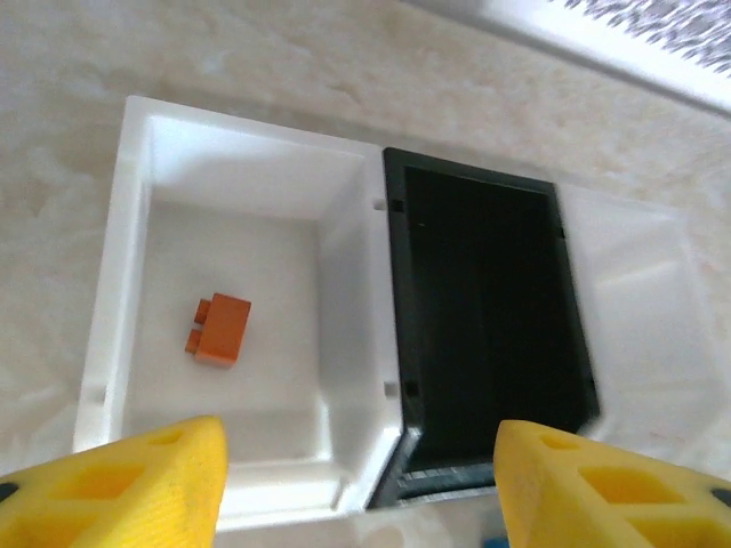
**What is the distance that the fingertips are from the black tray at (x=486, y=320), in inches?**
9.3in

